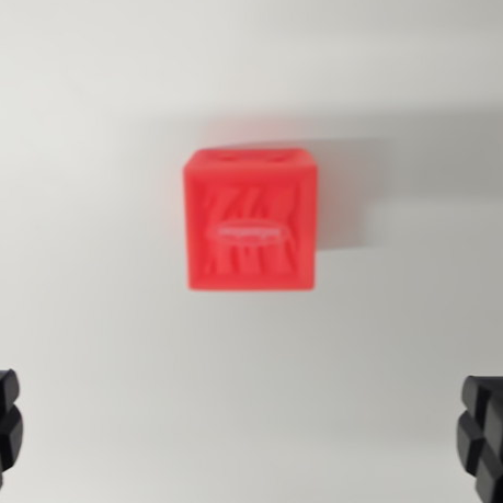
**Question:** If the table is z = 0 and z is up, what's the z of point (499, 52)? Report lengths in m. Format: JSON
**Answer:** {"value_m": 0.00}

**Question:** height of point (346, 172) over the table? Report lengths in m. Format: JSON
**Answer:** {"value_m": 0.00}

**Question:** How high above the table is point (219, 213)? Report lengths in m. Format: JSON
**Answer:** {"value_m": 0.05}

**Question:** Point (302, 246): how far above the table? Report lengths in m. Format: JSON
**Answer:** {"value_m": 0.05}

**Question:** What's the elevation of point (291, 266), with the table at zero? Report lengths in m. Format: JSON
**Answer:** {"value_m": 0.05}

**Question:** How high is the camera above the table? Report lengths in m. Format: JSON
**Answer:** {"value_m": 0.27}

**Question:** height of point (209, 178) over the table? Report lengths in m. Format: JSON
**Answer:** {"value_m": 0.05}

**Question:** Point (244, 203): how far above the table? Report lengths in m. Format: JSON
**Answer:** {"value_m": 0.05}

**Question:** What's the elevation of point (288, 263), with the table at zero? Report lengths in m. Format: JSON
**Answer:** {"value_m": 0.05}

